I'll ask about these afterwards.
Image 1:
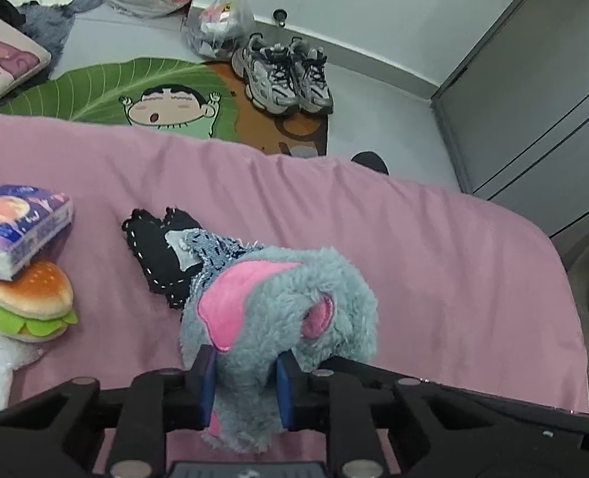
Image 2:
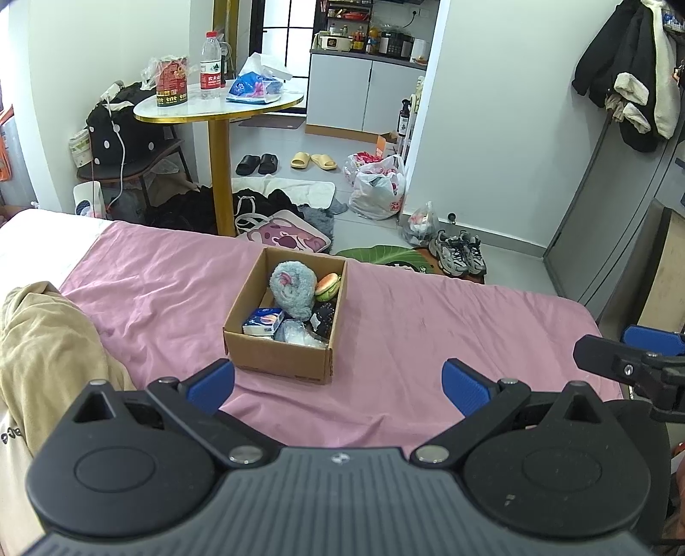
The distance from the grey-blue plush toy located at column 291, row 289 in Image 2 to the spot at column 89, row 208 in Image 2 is 107 cm.
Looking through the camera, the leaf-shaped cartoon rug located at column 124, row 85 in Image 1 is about 85 cm away.
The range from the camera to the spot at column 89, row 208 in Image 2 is 97 cm.
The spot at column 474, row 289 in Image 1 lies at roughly 30 cm from the camera.
